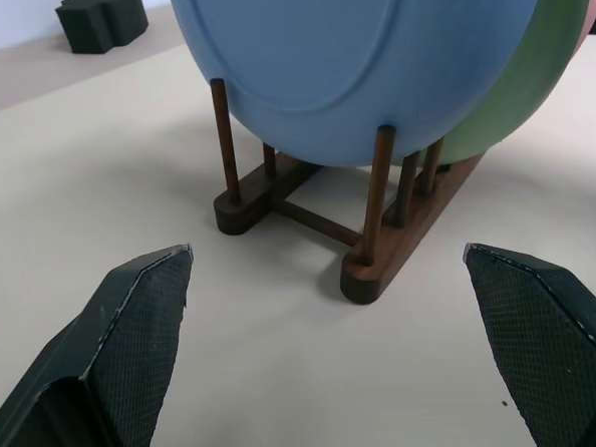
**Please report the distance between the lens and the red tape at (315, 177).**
I can't find the red tape in this picture.

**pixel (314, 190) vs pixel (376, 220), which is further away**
pixel (314, 190)

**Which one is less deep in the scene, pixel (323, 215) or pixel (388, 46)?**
pixel (388, 46)

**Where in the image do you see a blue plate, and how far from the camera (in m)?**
(371, 62), 0.146 m

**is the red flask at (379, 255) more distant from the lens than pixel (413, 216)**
I don't see a red flask.

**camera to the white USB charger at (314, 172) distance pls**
This photo doesn't show any white USB charger.

